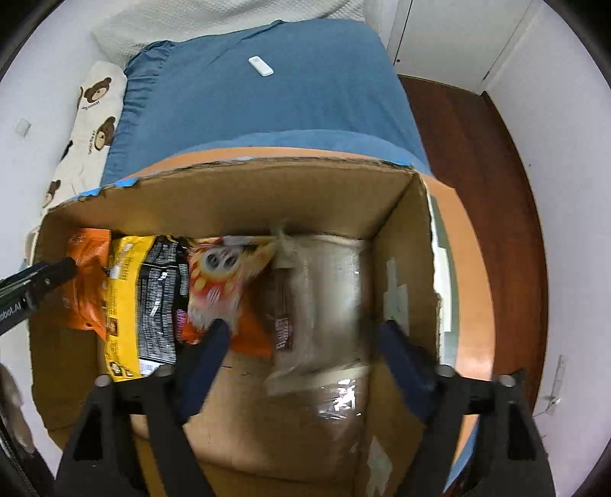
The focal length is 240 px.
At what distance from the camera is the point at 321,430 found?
0.16m

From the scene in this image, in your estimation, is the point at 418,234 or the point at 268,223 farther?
the point at 268,223

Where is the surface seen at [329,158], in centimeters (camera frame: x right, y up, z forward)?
(1.2, 4.6, 10.3)

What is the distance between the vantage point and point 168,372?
0.07 m

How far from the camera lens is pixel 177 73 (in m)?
0.67

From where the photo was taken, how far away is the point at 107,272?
16.7 cm

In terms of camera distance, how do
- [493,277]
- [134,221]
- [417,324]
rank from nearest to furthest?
[417,324] < [134,221] < [493,277]

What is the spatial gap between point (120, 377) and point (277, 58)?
1017 millimetres

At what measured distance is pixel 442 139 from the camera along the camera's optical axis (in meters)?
1.04

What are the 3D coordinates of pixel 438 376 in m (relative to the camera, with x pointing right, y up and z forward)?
(0.047, -0.041, 0.065)

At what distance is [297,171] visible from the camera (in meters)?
0.11

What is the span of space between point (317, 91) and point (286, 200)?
0.70 m

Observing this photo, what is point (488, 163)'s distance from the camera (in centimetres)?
101.9

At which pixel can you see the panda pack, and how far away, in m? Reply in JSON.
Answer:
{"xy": [218, 279], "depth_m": 0.157}

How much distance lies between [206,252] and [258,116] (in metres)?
0.63

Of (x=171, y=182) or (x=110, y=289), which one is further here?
(x=110, y=289)

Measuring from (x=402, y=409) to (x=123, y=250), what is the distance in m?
0.25

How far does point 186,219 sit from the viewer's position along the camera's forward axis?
0.505 ft
